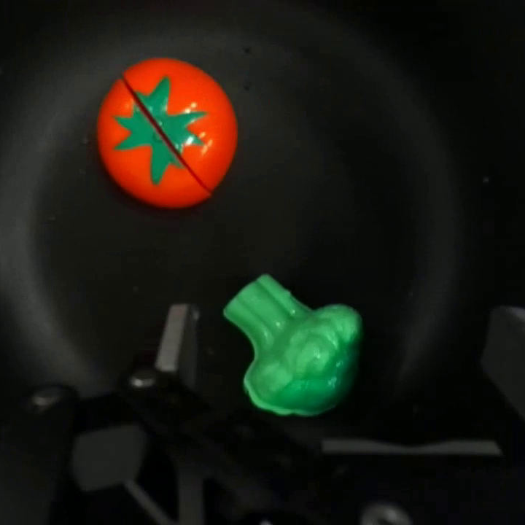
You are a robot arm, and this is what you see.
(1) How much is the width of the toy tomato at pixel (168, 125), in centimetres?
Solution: 5.8
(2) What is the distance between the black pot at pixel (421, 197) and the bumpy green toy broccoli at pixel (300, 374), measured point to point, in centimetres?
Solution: 9.2
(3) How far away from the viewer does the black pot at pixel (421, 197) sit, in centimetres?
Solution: 23.0
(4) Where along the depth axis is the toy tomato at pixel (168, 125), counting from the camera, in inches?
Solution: 8.4
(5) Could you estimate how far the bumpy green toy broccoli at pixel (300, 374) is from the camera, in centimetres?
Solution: 21.2
